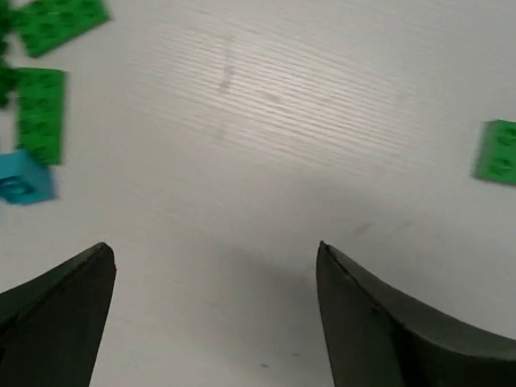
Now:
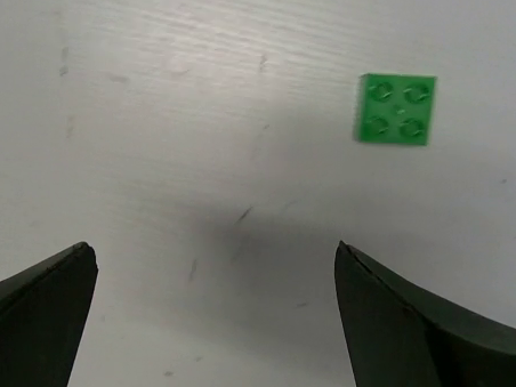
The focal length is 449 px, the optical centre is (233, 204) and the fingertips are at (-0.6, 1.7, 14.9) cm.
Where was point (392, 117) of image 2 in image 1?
[515, 160]
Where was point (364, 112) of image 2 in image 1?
[490, 153]
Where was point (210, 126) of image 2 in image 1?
[344, 147]
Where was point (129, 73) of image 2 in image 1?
[281, 94]
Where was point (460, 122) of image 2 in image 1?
out of view
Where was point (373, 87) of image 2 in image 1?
[501, 132]
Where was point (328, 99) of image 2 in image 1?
[456, 138]
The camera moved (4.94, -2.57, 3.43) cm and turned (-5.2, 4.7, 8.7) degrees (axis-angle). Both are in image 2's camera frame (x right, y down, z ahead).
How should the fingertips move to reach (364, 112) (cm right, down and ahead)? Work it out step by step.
Same point in image 1: (490, 153)
Lens distortion: small
Without the rotation = (490, 153) rotated by (5.2, -4.7, -8.7) degrees = (434, 79)
Disparity in x = 434 - 364 = 70 px
Pixels from centre = 434 - 233 = 201 px
Depth = (focal length × move right - pixels from centre × move ahead) / disparity = (449 × 4.94 - 201 × 3.43) / 70 = (2218.06 - 689.43) / 70 = 1528.63 / 70 = 21.8 cm
Right of the camera = (x - centre x) × depth / focal length = (364 - 233) × 21.8 / 449 = 6.4 cm
Down from the camera = (y - centre y) × depth / focal length = (112 - 204) × 21.8 / 449 = -4.5 cm
Offset = (right, down, depth) - fingertips = (6.4, -4.5, 21.8) - (-0.6, 1.7, 14.9) = (7.0, -6.2, 6.9) cm
Between the fingers? no
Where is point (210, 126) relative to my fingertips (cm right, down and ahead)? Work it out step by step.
Same point in image 1: (344, 147)
Lens distortion: small
Without the rotation = (344, 147) rotated by (5.2, -4.7, -8.7) degrees = (294, 93)
Disparity in x = 294 - 210 = 84 px
Pixels from centre = 294 - 233 = 61 px
Depth = (focal length × move right - pixels from centre × move ahead) / disparity = (449 × 4.94 - 61 × 3.43) / 84 = (2218.06 - 209.23) / 84 = 2008.83 / 84 = 23.9 cm
Right of the camera = (x - centre x) × depth / focal length = (210 - 233) × 23.9 / 449 = -1.2 cm
Down from the camera = (y - centre y) × depth / focal length = (126 - 204) × 23.9 / 449 = -4.2 cm
Offset = (right, down, depth) - fingertips = (-1.2, -4.2, 23.9) - (-0.6, 1.7, 14.9) = (-0.6, -5.9, 9.0) cm
Between the fingers? no
